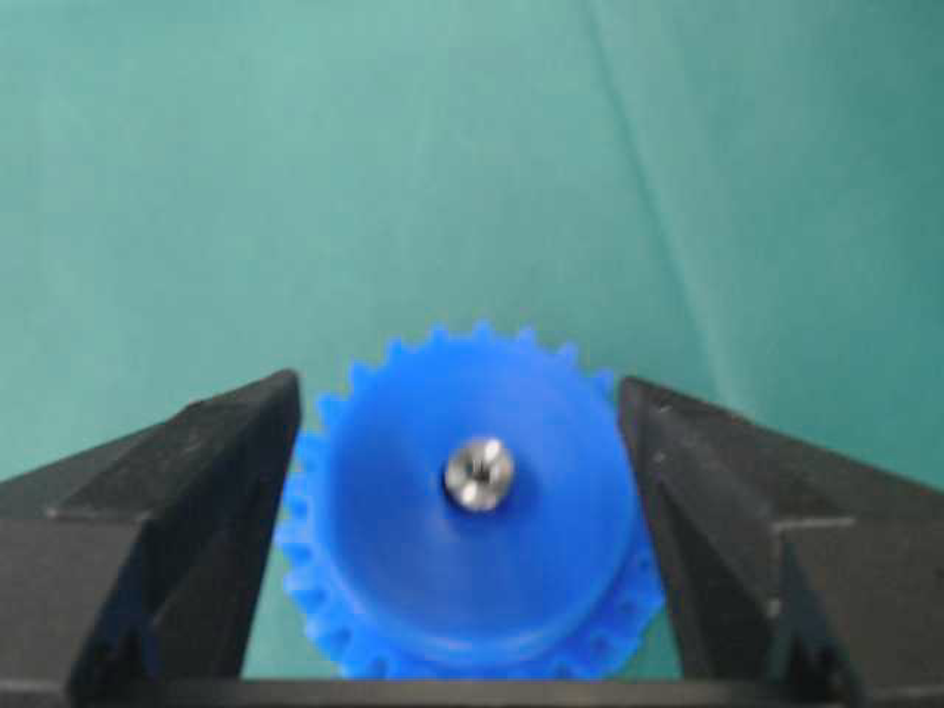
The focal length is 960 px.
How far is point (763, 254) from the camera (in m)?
0.245
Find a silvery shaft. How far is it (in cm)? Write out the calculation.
Pixel: (480, 477)
Edges: (478, 438), (478, 512)
Span in pixels = 512 - 438 = 74 px
Real span ≈ 1.4 cm
Distance from the camera = focal length × real span / span in pixels = 960 × 1.4 / 74 = 18.2 cm
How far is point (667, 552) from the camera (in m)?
0.140
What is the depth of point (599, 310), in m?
0.238
